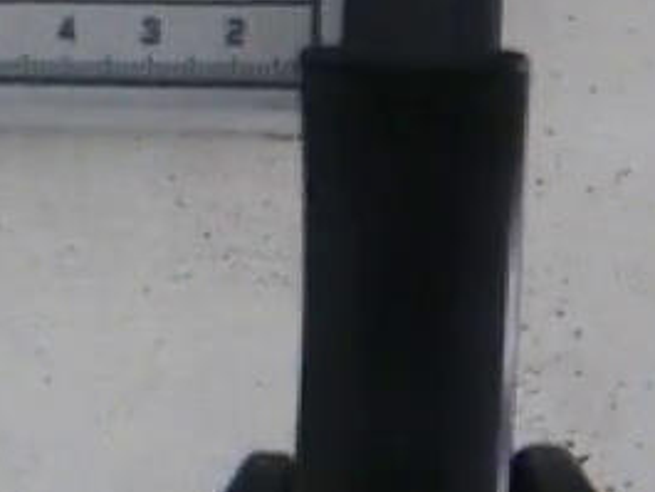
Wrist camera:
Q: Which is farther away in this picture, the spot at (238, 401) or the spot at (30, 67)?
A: The spot at (238, 401)
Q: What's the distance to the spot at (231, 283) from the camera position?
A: 7.1 in
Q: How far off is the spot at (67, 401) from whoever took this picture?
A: 7.3 in
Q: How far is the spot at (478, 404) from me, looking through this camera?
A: 3.8 in
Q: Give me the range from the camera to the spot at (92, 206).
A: 7.2 in
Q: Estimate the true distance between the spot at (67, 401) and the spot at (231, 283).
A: 1.2 in
